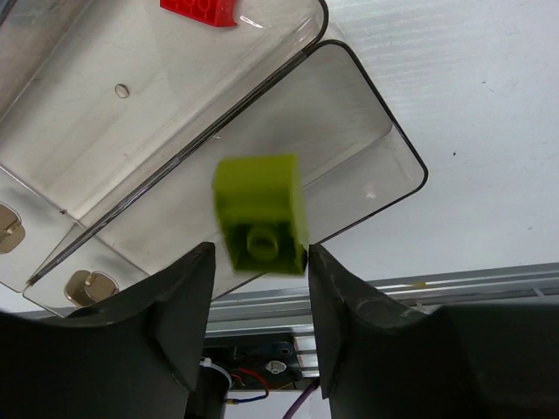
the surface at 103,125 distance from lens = 209 millimeters
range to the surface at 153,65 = 186 millimeters
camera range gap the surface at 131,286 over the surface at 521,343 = 64 millimeters
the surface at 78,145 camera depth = 218 millimeters
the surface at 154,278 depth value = 102 millimeters
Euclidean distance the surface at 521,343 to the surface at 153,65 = 200 millimeters
